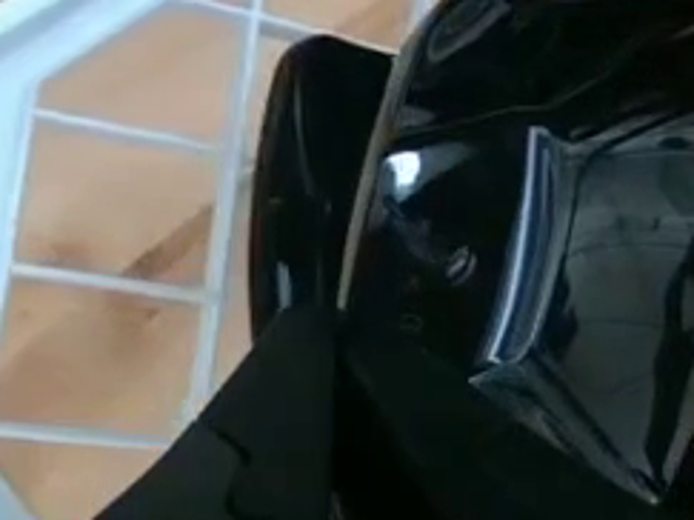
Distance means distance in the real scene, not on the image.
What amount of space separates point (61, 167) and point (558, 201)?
215mm

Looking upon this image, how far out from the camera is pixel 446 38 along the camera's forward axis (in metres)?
0.120

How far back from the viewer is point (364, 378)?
3.39 inches

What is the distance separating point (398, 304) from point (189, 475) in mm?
58

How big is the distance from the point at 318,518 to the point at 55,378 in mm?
257

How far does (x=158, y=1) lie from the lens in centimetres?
15.5

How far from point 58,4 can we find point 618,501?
11.2 centimetres

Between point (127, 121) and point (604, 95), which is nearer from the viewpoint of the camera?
point (604, 95)

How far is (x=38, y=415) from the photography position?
301mm

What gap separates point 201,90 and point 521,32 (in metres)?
0.213

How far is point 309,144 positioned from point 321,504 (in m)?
0.078

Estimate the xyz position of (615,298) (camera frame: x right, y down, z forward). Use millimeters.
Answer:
(35, 5, 127)

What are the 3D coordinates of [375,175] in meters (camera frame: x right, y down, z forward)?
(0.003, -0.011, 0.119)

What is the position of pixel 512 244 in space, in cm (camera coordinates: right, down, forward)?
(2.1, -0.2, 12.2)

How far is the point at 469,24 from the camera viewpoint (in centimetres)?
12.1

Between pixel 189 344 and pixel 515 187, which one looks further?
pixel 189 344

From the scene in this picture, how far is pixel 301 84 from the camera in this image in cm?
13.8

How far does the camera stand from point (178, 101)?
0.317 meters

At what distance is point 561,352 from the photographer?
0.410 ft

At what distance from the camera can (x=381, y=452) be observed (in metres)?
0.080
